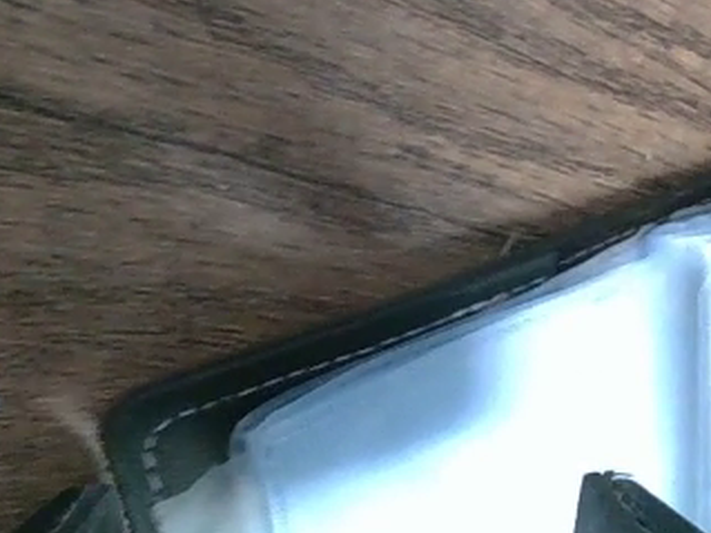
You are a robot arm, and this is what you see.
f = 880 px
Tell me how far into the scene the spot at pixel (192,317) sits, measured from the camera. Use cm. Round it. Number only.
10
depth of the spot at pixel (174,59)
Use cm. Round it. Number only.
9
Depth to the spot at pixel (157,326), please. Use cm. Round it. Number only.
9
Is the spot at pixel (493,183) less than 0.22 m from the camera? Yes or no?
yes
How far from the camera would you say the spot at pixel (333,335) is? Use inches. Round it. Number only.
4
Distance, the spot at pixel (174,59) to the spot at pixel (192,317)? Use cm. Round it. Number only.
3
